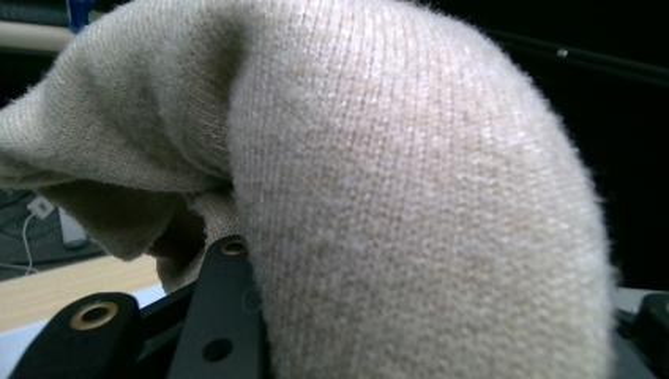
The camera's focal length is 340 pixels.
> Is the camera closer to pixel (44,280) than to pixel (19,54)? (Y/N)
Y
> Does the gap between the lens and pixel (76,26) exceed 60 centimeters? (Y/N)
Y
> For this image, determine the depth of pixel (52,278). Tell me briefly.
The scene depth at pixel (52,278) is 39.6 centimeters.
> what is distance of pixel (152,294) to the camera
Tell me briefly.
The distance between the lens and pixel (152,294) is 39.9 centimeters.
